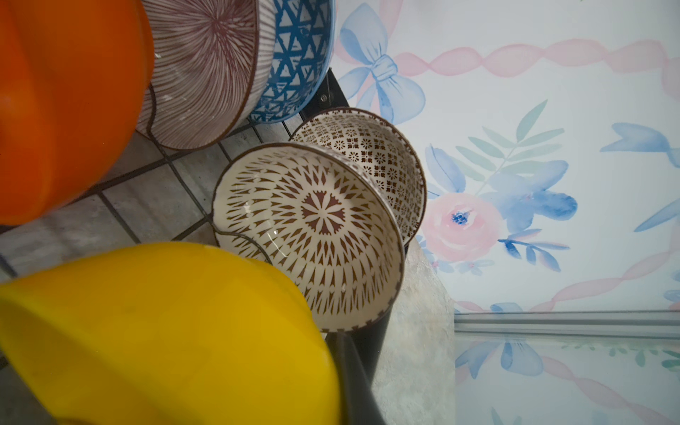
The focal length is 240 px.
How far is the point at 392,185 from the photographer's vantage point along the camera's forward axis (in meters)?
0.169

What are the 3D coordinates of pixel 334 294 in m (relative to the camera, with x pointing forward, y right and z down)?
(0.164, 0.009, 0.053)

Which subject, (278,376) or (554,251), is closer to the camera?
(278,376)

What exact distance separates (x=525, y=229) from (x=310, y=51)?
1.345ft

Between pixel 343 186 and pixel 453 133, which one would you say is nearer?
pixel 343 186

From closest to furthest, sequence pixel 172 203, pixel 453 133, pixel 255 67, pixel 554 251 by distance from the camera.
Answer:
pixel 255 67
pixel 172 203
pixel 453 133
pixel 554 251

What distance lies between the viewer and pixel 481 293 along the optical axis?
0.476m

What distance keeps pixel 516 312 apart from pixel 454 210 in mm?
263

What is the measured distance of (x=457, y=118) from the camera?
314mm

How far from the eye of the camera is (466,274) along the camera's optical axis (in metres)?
0.461

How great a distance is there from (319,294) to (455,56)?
29.5 centimetres

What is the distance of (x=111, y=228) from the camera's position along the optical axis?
4.96 inches

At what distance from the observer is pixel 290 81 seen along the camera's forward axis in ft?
0.488

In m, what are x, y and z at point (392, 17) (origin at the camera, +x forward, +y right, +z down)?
(0.276, 0.083, -0.212)

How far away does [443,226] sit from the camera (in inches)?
16.43

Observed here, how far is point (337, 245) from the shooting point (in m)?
0.174

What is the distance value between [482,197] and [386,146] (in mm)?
287
